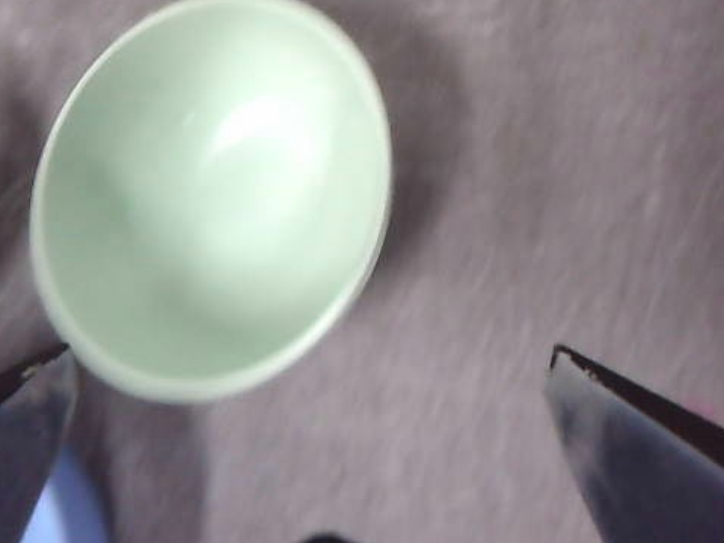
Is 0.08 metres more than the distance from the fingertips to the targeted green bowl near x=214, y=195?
No
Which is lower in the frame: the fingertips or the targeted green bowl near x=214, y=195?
The fingertips
